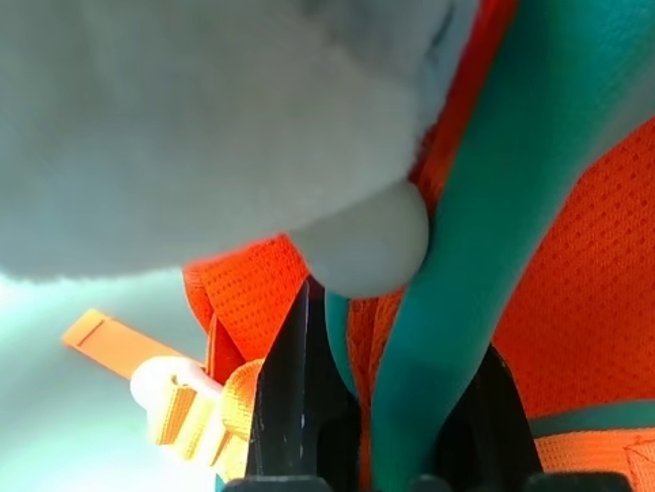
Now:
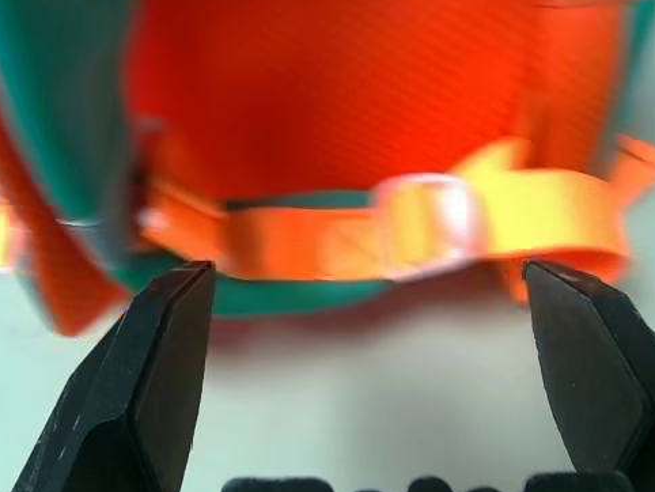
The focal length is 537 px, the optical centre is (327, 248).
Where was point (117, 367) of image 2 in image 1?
on the gripper
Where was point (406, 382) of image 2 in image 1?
out of view
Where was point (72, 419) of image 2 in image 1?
on the gripper
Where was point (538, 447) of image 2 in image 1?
out of view
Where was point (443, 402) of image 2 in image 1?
out of view
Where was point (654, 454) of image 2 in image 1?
on the gripper
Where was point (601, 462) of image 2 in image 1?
on the gripper
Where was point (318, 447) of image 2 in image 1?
out of view
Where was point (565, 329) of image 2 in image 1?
on the gripper
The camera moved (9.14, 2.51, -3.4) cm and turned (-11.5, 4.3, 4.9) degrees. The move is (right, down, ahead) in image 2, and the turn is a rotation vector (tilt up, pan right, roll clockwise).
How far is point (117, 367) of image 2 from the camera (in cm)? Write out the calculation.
Match in image 1: it moves with the camera, so can't triangulate
Depth by eye ≈ 8.4 cm
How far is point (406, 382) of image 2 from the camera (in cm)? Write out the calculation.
Match in image 1: out of view, so can't triangulate
Depth by eye ≈ 20.9 cm
